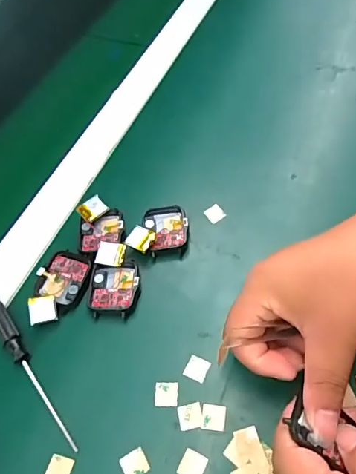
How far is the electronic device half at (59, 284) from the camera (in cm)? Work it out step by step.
Opposite edges: (66, 251), (41, 324)
True span ≈ 6.0 cm
Span in pixels = √((66 − 41)² + (324 − 251)²) = 77 px
Focal length ≈ 430 px
Distance = focal length × true span / span in pixels = 430 × 6.0 / 77 = 33.5 cm
